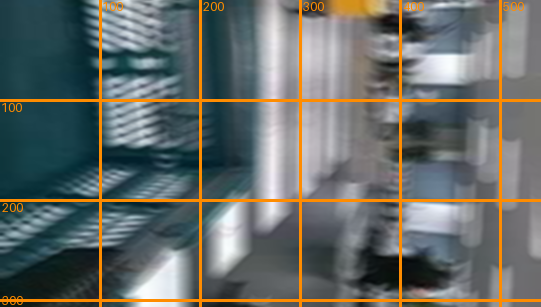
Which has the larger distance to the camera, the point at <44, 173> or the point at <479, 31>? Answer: The point at <479, 31>.
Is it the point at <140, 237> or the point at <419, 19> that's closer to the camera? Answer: The point at <140, 237>.
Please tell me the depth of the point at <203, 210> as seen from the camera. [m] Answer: 0.318 m.
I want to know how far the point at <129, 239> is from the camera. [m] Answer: 0.288 m.
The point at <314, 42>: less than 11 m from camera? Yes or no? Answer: Yes.
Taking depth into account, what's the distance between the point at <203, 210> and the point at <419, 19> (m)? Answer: 9.598 m.
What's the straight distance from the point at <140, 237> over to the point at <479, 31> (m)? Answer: 13.164 m.
